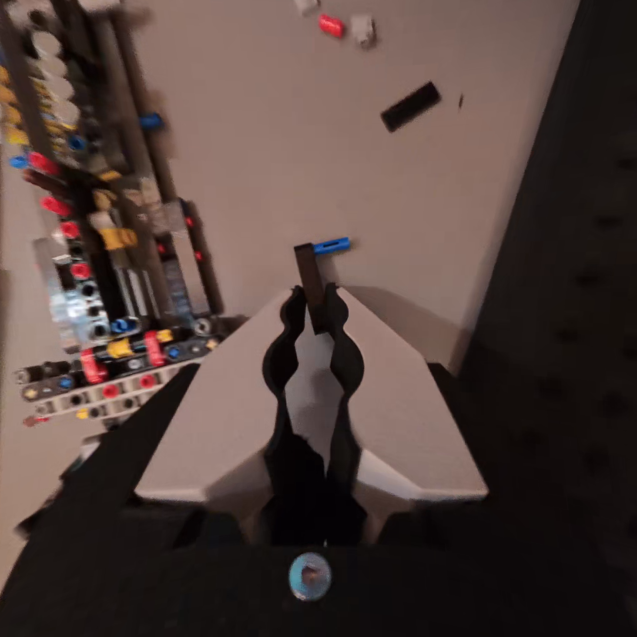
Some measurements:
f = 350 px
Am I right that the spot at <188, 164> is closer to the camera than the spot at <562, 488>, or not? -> Nope
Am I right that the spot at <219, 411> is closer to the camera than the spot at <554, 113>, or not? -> Yep
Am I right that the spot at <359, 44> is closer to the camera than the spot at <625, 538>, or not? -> Nope
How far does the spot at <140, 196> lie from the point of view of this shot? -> 160 mm
